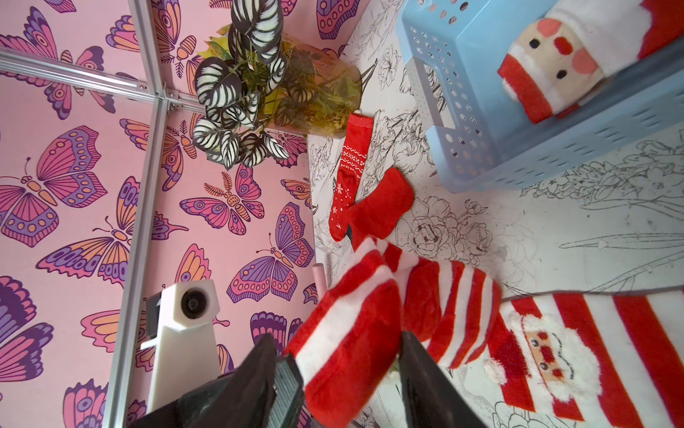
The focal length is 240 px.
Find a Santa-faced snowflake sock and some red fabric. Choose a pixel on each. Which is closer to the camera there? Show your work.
Santa-faced snowflake sock: pixel (359, 128), depth: about 44.8 cm
Red fabric: pixel (374, 216), depth: about 40.0 cm
Comparison: 40.0 < 44.8
Closer to the camera: red fabric
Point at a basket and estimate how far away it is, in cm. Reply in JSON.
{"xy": [457, 36], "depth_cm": 28.1}
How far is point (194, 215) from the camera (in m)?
0.605
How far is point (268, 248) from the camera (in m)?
0.669
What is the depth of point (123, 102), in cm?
61.8
